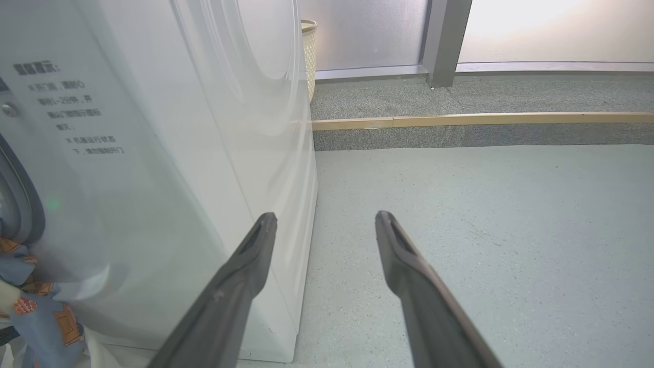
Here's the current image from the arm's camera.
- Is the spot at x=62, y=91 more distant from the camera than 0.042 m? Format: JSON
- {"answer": true}
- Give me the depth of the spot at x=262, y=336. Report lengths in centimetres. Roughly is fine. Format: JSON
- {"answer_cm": 29}
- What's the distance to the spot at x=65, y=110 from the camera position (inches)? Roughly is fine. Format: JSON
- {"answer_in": 4}
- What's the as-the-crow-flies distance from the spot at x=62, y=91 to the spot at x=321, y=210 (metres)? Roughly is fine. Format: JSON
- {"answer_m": 0.54}
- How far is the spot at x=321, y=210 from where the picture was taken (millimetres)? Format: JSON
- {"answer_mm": 615}
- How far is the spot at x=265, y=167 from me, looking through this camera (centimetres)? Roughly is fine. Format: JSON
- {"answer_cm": 26}
